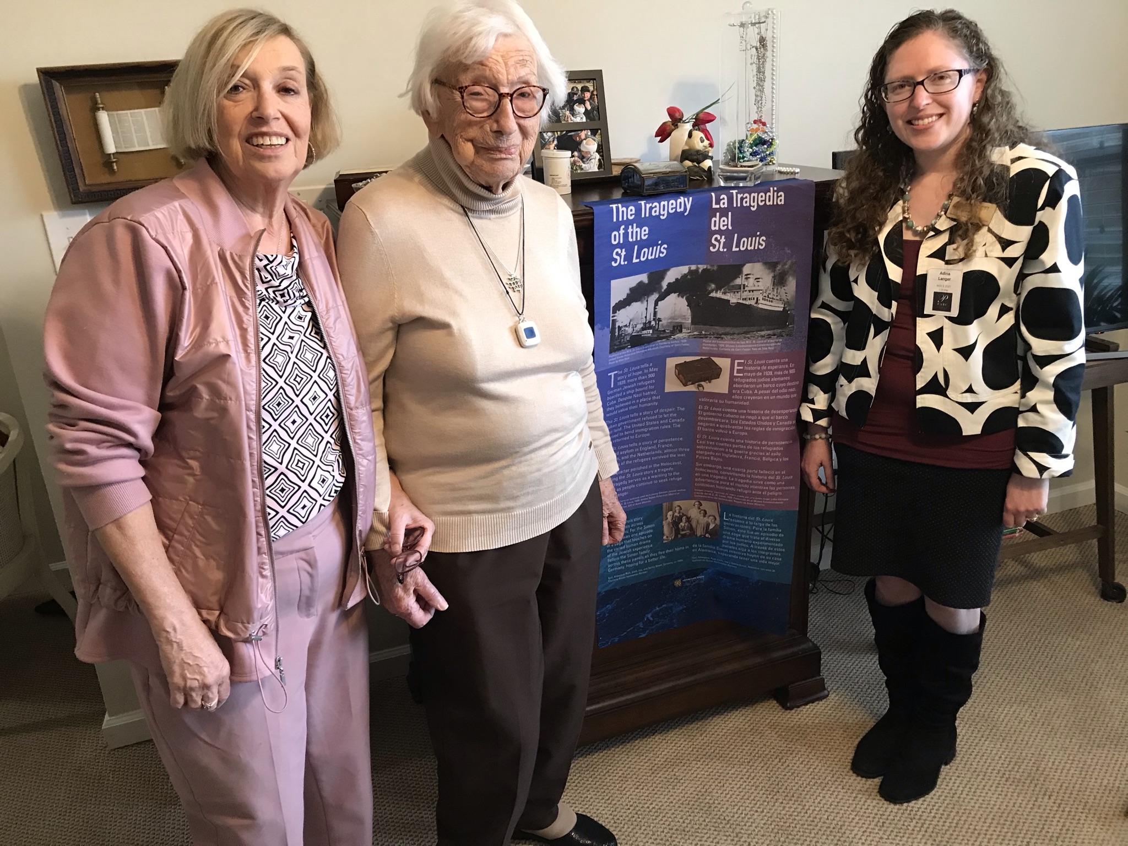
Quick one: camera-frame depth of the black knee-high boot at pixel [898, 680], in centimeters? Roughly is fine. I'd say 247 cm.
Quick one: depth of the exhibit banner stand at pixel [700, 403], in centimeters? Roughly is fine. I'd say 239 cm.
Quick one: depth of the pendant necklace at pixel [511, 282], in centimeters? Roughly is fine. I'd say 187 cm.
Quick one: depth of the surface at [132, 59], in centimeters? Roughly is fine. I'd say 223 cm.
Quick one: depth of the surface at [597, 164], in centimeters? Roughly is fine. I'd say 245 cm.
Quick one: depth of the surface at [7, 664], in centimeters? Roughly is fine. I'd say 296 cm.
